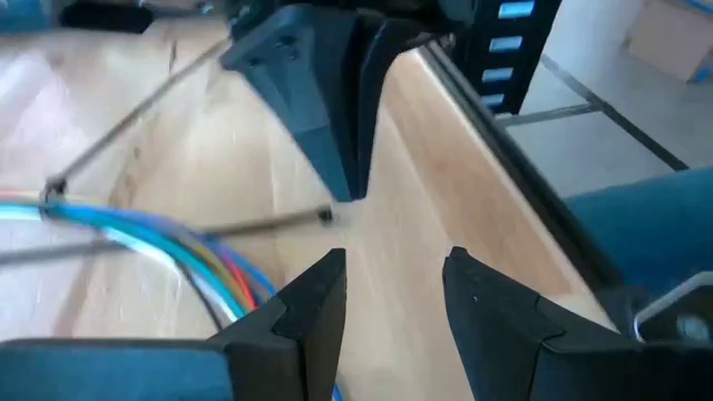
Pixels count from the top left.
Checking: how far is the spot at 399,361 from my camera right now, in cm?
14.6
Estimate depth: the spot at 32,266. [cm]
17.6
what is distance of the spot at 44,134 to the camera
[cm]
24.9
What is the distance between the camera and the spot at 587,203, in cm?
50.5
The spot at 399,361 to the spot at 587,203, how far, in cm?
47.6
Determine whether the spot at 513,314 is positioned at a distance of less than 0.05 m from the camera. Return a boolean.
false
